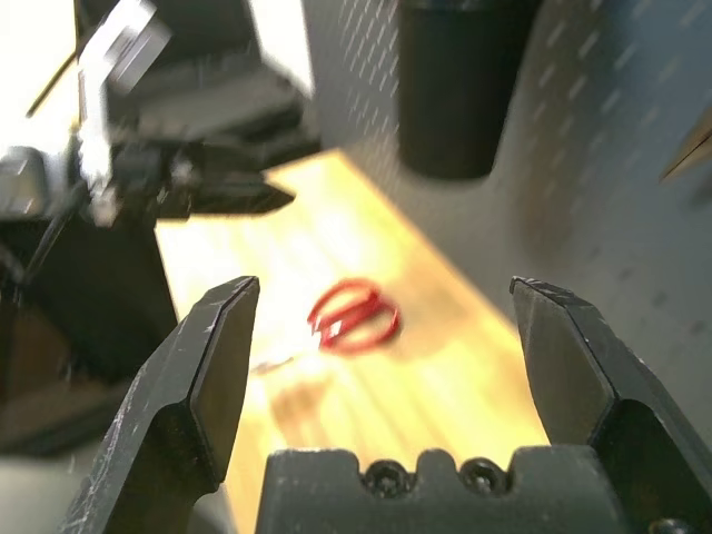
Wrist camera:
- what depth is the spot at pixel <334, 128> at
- 67.7 centimetres.
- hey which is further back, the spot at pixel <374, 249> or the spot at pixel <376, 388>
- The spot at pixel <374, 249>.
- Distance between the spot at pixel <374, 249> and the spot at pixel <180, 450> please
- 45.5 centimetres.
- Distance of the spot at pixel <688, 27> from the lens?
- 20.2 centimetres.
